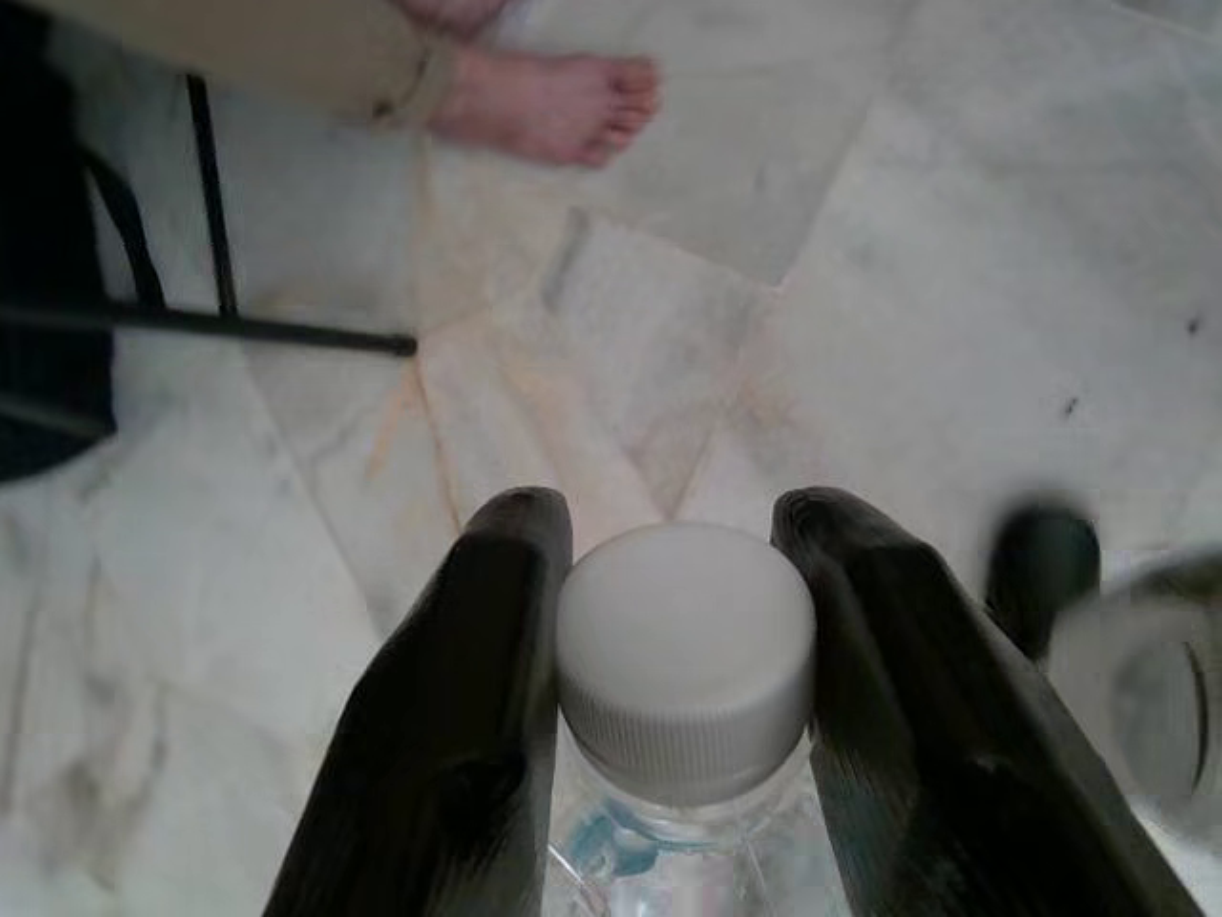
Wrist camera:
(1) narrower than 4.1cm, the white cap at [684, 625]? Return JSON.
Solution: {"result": true}
